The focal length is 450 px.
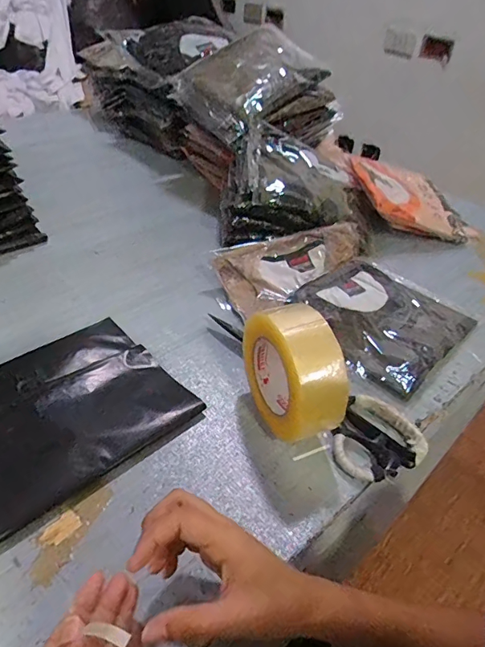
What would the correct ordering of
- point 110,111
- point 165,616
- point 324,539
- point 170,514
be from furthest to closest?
point 110,111 > point 324,539 > point 170,514 > point 165,616

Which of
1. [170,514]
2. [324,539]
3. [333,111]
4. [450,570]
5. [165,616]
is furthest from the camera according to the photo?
[450,570]

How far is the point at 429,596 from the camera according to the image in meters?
0.999

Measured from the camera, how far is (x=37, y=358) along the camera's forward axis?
20.23 inches

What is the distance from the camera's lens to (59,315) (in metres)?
0.585

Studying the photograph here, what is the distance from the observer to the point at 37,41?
6.055 ft

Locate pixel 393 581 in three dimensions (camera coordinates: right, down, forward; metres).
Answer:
(0.343, 0.585, 1.016)

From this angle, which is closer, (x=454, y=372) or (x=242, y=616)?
(x=242, y=616)

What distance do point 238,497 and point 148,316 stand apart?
280 mm

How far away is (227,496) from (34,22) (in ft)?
7.079

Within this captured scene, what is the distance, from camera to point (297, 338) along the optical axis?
39.5cm

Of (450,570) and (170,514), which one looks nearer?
(170,514)

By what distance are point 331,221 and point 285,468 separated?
15.96 inches

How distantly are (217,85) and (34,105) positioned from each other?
1374 mm

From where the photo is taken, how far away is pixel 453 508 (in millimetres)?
1119

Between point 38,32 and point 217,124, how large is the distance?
5.143ft

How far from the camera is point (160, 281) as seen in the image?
67.8 centimetres

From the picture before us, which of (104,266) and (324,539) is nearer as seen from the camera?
(324,539)

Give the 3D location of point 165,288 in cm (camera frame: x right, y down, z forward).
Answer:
(-11.4, -5.2, 66.1)

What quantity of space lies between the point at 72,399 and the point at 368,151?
6.520ft

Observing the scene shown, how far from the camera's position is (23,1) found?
5.946 feet

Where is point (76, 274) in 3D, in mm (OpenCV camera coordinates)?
(-247, -74, 667)

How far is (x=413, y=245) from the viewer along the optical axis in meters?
0.789
